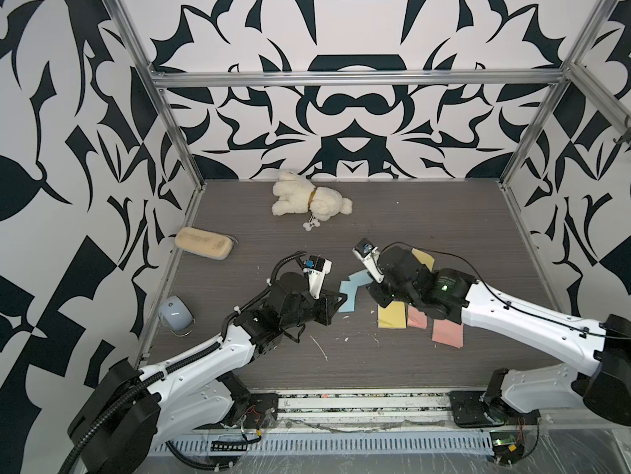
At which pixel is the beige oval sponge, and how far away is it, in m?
(198, 241), 0.997 m
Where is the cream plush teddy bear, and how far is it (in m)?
(292, 191), 1.054 m
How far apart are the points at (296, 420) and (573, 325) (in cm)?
60.3
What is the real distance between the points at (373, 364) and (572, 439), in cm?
45.9
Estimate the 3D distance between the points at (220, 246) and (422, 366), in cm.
66.5
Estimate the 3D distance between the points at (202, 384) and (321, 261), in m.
0.33
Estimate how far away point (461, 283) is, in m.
0.55
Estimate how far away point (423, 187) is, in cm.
123.0
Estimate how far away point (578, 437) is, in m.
0.72
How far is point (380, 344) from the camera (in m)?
0.85
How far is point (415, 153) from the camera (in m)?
1.18
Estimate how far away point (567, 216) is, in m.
0.95
